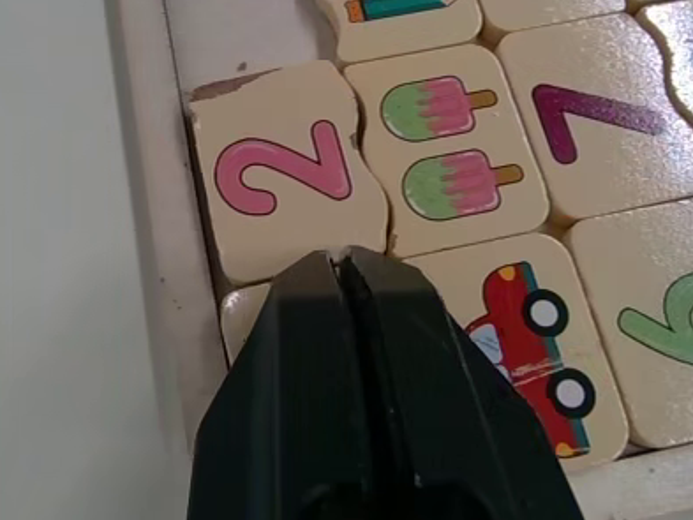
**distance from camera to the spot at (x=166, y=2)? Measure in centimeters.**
around 12.3 cm

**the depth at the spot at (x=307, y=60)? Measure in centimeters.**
around 12.1 cm

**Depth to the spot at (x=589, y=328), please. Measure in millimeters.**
around 110 mm

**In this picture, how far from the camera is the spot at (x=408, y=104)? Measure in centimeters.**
around 11.8 cm

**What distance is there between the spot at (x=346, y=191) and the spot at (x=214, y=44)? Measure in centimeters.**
around 3.7 cm

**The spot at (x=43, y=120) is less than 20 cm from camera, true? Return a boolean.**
true

